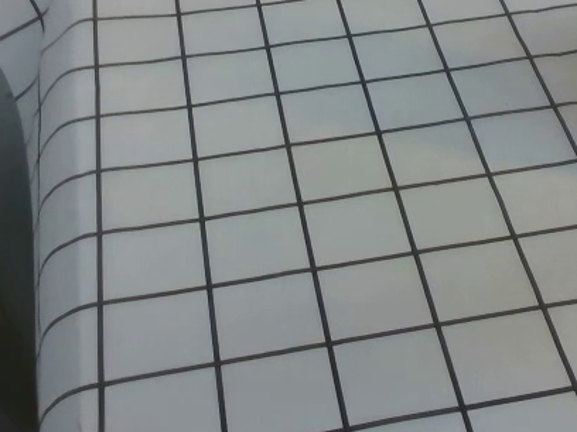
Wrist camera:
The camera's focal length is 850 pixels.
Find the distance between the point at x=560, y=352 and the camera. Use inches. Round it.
15 in.
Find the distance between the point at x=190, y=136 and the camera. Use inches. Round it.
19 in.
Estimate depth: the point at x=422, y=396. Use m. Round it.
0.37 m.
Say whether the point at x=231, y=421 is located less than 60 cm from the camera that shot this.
Yes.
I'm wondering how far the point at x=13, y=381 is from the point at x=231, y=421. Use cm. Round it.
61 cm.
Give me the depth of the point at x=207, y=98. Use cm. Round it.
50 cm.
